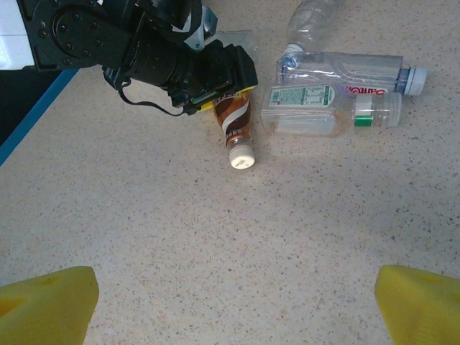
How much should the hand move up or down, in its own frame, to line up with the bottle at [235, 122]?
Down by 1.2 inches.
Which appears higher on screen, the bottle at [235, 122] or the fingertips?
The bottle at [235, 122].
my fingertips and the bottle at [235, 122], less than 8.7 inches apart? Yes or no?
No.
